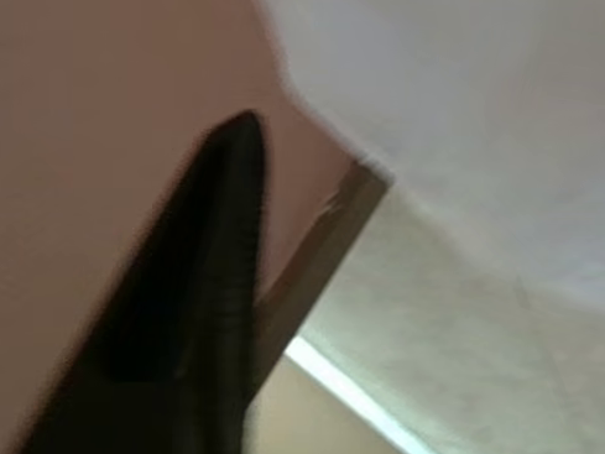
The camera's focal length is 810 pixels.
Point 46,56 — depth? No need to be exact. Approximately 24 centimeters
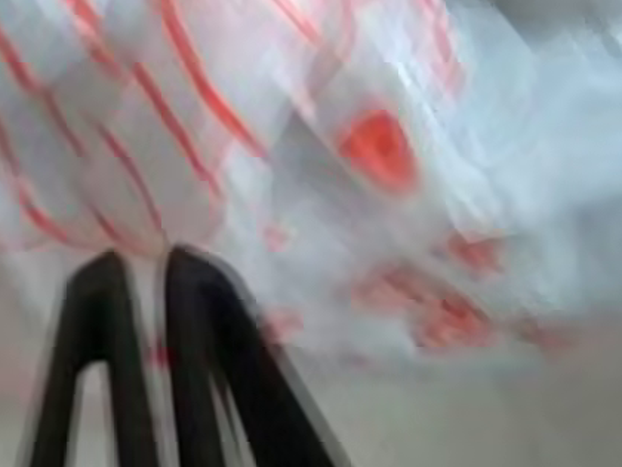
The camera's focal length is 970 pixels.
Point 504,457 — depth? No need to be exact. Approximately 59 centimeters
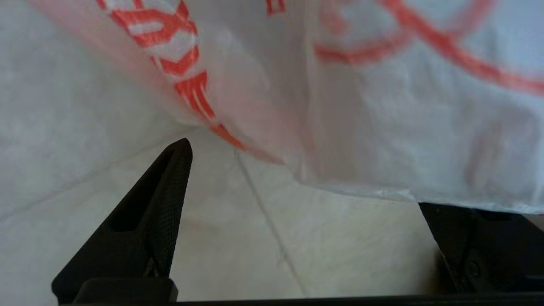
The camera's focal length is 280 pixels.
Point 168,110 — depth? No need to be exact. Approximately 25 centimeters
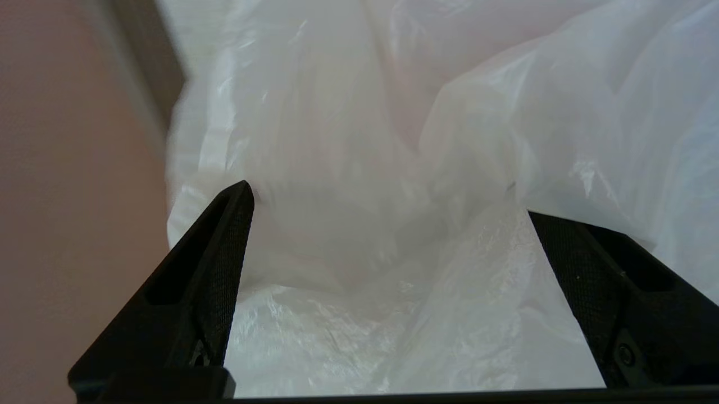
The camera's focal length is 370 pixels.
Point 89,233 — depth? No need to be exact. Approximately 20 centimeters
